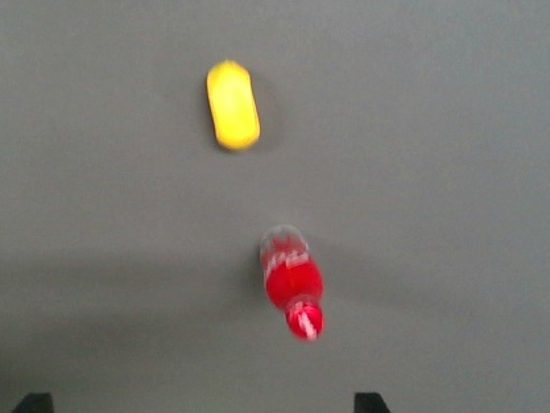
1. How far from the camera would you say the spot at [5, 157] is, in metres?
About 0.508 m.
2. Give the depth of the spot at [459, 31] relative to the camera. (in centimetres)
About 53.1 cm.
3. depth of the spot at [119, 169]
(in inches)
About 20.6 in.
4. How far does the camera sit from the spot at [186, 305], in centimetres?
About 56.5 cm.
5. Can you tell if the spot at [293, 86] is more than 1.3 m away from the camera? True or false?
False.
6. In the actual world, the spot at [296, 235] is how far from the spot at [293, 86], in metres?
About 0.153 m.
